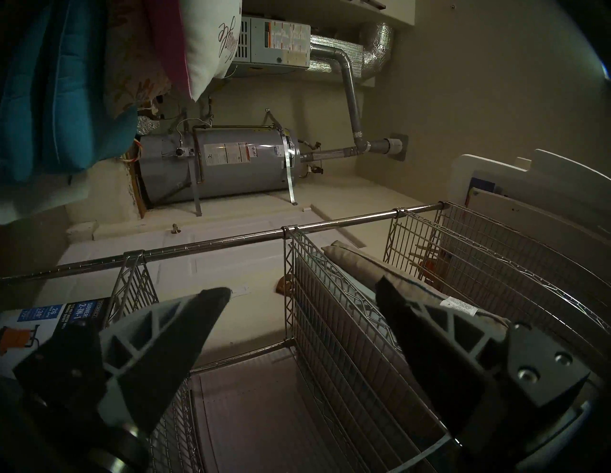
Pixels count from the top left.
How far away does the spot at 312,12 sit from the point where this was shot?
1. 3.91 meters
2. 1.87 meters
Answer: 2
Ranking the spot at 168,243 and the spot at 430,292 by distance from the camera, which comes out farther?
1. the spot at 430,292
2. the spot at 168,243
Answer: 2
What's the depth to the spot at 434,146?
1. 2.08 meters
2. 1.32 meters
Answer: 1
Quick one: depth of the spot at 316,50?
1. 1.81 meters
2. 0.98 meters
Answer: 1
